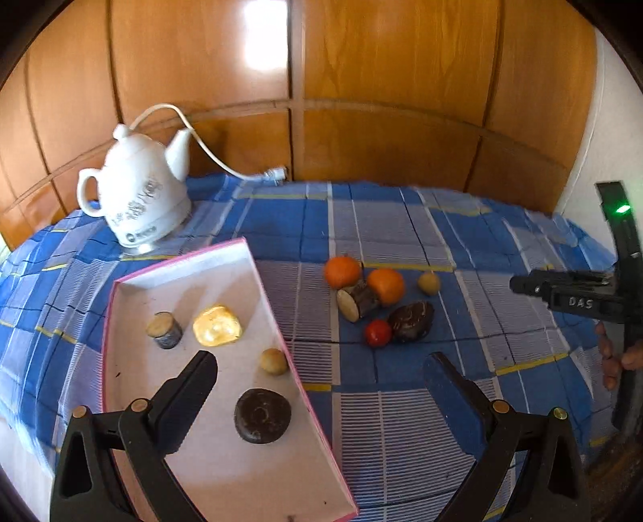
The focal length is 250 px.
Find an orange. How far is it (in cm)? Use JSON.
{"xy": [387, 283], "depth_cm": 25.0}
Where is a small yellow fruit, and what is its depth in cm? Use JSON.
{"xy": [427, 281], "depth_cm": 27.5}
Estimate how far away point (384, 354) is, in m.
0.23
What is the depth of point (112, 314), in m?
0.21
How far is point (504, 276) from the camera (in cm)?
30.7
